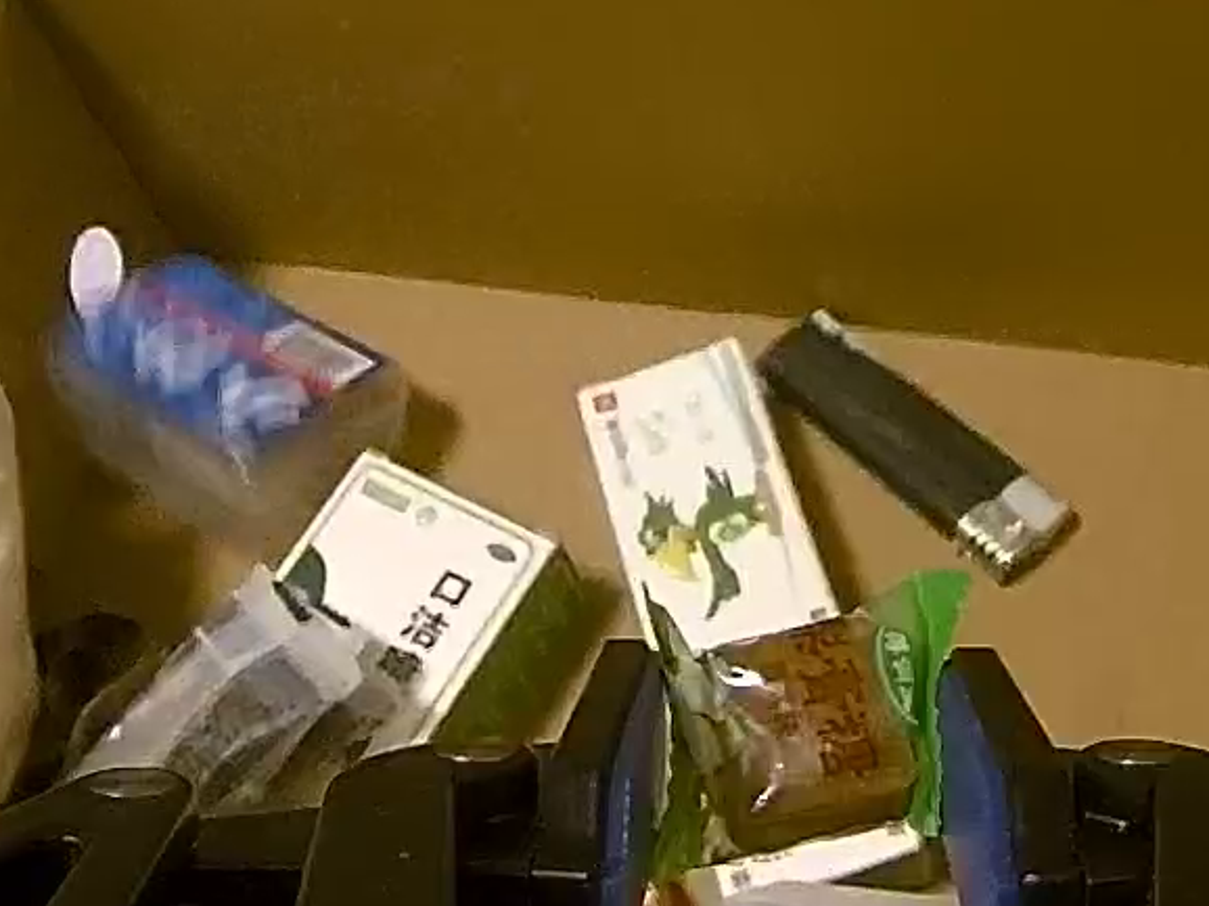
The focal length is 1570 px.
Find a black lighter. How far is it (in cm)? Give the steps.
Pixel: (906, 442)
Opposite edges: (780, 337), (1050, 555)
Span in the image = √((1050 − 780)² + (555 − 337)²) = 347 px
Actual span ≈ 8.1 cm
Depth = focal length × actual span ÷ span in the image = 1570 × 8.1 ÷ 347 = 36.6 cm
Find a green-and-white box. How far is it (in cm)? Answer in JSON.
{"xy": [425, 589], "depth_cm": 31.6}
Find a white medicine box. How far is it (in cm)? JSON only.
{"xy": [697, 484], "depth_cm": 32.7}
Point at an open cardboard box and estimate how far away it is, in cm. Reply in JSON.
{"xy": [718, 55], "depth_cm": 30.5}
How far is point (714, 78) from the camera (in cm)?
31.2
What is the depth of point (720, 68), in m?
0.31
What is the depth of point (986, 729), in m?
0.11
